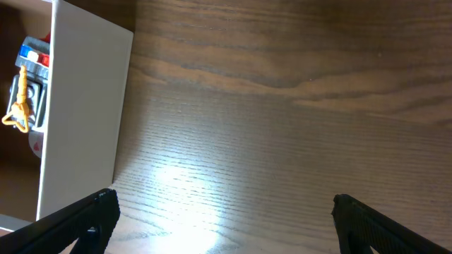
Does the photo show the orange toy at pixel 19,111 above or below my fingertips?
above
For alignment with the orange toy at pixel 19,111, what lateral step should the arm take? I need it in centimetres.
left: 17.8 centimetres
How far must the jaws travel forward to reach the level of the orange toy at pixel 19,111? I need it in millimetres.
111 millimetres
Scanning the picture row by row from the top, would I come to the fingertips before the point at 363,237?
yes
